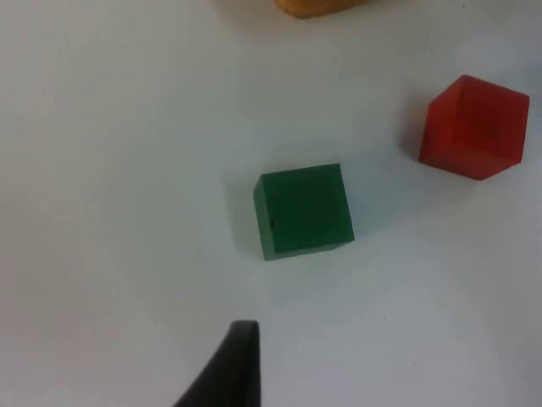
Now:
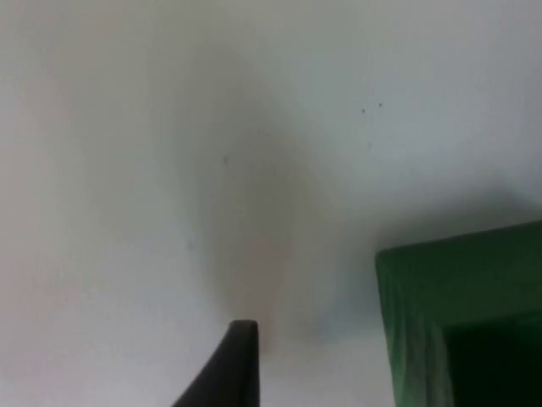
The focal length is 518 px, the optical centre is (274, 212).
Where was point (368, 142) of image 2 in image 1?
[250, 156]
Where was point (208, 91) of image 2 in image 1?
[193, 137]
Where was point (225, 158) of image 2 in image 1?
[199, 160]
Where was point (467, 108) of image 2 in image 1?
[283, 146]
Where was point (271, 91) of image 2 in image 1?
[215, 138]
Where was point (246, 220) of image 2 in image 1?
[206, 182]
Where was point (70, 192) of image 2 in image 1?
[141, 170]
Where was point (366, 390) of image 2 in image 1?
[252, 248]
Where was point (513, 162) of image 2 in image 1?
[301, 164]
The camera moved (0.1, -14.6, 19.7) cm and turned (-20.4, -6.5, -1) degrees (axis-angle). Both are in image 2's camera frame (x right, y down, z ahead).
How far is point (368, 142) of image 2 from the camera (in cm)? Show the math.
Same point in image 1: (250, 156)
Lens distortion: small
Without the rotation = (250, 156) rotated by (20.4, 6.5, 1) degrees = (313, -47)
Disparity in y = -47 − 142 = -189 px
Pixels from centre = -47 − 212 = -259 px
Depth = (focal length × move down − pixels from centre × move ahead) / disparity = (518 × (-14.6) − (-259) × 19.7) / (-189) = (-7562.8 − (-5102.3)) / (-189) = -2460.5 / (-189) = 13.0 cm
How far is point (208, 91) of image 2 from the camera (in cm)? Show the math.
Same point in image 1: (193, 137)
Lens distortion: small
Without the rotation = (193, 137) rotated by (20.4, 6.5, 1) degrees = (250, -70)
Disparity in y = -70 − 91 = -161 px
Pixels from centre = -70 − 212 = -282 px
Depth = (focal length × move down − pixels from centre × move ahead) / disparity = (518 × (-14.6) − (-282) × 19.7) / (-161) = (-7562.8 − (-5555.4)) / (-161) = -2007.4 / (-161) = 12.5 cm
